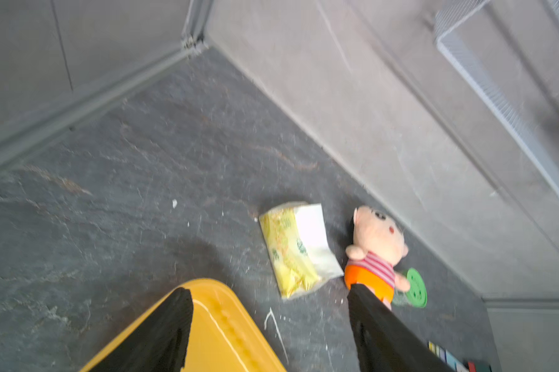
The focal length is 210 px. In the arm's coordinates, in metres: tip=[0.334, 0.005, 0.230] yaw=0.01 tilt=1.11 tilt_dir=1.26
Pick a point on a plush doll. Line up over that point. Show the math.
Plush doll: pixel (379, 249)
Where the gripper would land: (173, 311)
Gap right in the image ≈ 0.324 m
Gap up in the image ≈ 0.094 m
Image right, in the arm's axes = (cos(yaw), sin(yaw)) = (cos(0.01), sin(0.01)) = (1.000, 0.010)
Image up, in the arm's axes = (-sin(yaw), cos(yaw)) = (-0.010, 1.000)
Move = gap right · image right + gap up · image up = 0.324 · (1.000, 0.010) + 0.094 · (-0.010, 1.000) = (0.323, 0.097) m
Target = tip + move = (0.334, 0.005) + (0.323, 0.097) = (0.657, 0.102) m
Distance to move = √(0.323² + 0.097²) = 0.337 m
Lined up already (within 0.02 m)? 0.337 ≥ 0.02, so no
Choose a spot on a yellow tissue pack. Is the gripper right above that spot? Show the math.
Yellow tissue pack: pixel (303, 260)
Where the gripper would land: (173, 311)
Gap right in the image ≈ 0.160 m
Gap up in the image ≈ 0.062 m
Image right, in the arm's axes = (cos(yaw), sin(yaw)) = (cos(0.01), sin(0.01)) = (1.000, 0.010)
Image up, in the arm's axes = (-sin(yaw), cos(yaw)) = (-0.010, 1.000)
Move = gap right · image right + gap up · image up = 0.160 · (1.000, 0.010) + 0.062 · (-0.010, 1.000) = (0.159, 0.064) m
Target = tip + move = (0.334, 0.005) + (0.159, 0.064) = (0.493, 0.069) m
Distance to move = √(0.159² + 0.064²) = 0.171 m
Lined up (within 0.02 m)? 0.171 ≥ 0.02, so no
